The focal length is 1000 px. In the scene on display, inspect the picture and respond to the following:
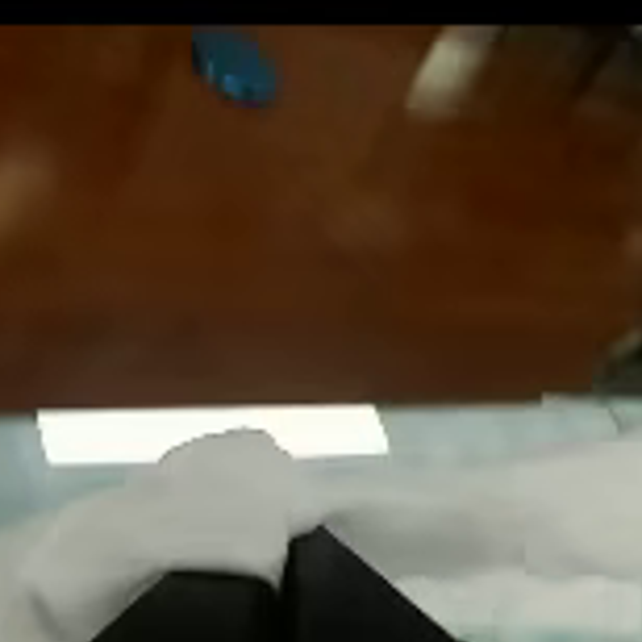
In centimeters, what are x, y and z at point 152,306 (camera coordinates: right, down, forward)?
(-15.8, -1.4, 93.8)

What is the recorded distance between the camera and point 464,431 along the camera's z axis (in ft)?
3.303

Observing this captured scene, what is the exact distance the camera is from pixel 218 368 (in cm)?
91.6

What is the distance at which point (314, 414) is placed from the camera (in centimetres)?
92.9

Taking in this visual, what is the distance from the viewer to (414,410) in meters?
1.008

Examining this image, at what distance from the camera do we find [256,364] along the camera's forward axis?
3.099 feet

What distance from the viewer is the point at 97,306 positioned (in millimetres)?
906

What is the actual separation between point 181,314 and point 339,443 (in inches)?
7.61

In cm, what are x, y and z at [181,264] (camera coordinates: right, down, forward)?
(-13.9, -5.6, 100.0)

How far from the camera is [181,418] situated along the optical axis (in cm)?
85.5

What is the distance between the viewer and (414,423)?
98.3cm

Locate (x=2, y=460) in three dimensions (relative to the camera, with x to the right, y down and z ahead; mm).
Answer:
(-242, 106, 750)

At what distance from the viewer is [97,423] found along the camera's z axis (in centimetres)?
81.4
